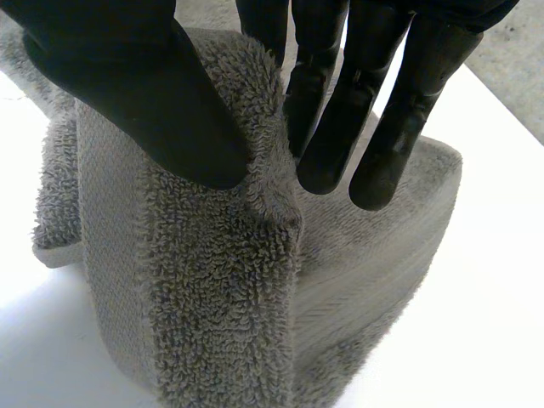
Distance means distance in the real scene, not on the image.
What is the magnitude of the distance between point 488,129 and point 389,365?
40.8 cm

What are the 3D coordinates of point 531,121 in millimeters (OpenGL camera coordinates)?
(440, 133, -556)

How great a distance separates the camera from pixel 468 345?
13.69 inches

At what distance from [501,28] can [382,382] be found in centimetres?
57.6

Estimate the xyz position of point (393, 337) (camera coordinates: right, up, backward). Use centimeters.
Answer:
(11.8, -12.9, -31.7)

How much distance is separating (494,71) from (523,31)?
0.07 metres

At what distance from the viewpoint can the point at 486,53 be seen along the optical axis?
56.5cm

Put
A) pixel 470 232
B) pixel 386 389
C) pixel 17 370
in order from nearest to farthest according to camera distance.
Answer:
1. pixel 17 370
2. pixel 386 389
3. pixel 470 232

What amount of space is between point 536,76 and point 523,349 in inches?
16.73

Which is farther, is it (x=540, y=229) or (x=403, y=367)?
(x=540, y=229)

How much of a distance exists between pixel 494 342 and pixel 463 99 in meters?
0.37

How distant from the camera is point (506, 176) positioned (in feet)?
1.58

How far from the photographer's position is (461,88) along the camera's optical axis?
1.792ft

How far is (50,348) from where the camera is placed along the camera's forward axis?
0.23m

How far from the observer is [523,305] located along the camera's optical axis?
39.4cm

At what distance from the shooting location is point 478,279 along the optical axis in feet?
1.26

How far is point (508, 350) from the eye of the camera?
363mm

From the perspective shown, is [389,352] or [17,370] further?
[389,352]

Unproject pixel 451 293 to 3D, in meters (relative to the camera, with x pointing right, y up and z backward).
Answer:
(0.200, -0.101, -0.364)

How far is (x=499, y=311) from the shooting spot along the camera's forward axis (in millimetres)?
378

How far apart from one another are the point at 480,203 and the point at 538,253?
0.10 m

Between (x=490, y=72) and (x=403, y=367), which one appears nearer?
(x=403, y=367)

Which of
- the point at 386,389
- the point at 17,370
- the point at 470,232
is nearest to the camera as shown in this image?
the point at 17,370
